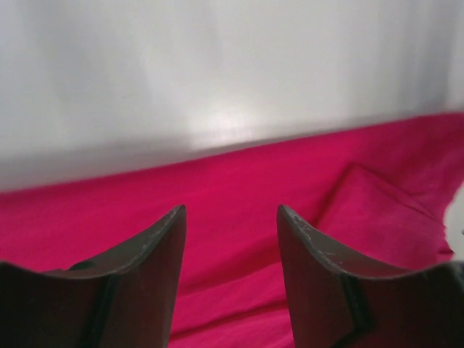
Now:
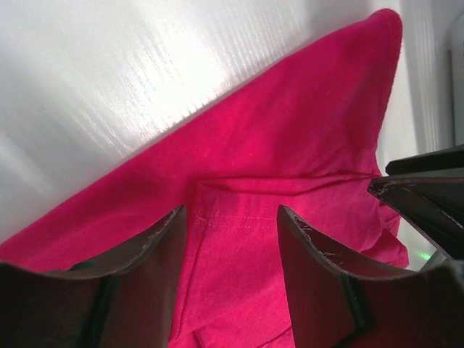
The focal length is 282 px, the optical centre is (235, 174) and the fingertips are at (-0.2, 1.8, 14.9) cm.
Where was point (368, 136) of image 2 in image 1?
[451, 189]
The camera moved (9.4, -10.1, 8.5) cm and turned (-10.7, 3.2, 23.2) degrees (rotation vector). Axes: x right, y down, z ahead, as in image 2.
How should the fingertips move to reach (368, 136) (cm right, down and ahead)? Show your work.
Same point in image 1: (451, 189)
Lens distortion: small
With the camera's turn undone = (451, 189) rotated by (10.7, -3.2, -23.2) degrees = (413, 55)
Parallax in y = 55 - 136 = -81 px
Pixels from centre = 55 - 174 = -119 px
Depth = (focal length * move down - pixels from centre * move ahead) / parallax = (282 * (-10.1) - (-119) * 8.5) / (-81) = (-2848.2 - (-1011.5)) / (-81) = -1836.7 / (-81) = 22.7 cm
Right of the camera = (x - centre x) * depth / focal length = (368 - 235) * 22.7 / 282 = 10.7 cm
Down from the camera = (y - centre y) * depth / focal length = (136 - 174) * 22.7 / 282 = -3.1 cm
Offset = (right, down, depth) - fingertips = (10.7, -3.1, 22.7) - (-0.2, 1.8, 14.9) = (10.9, -4.9, 7.8) cm
Would closing now pinch that exact spot? no
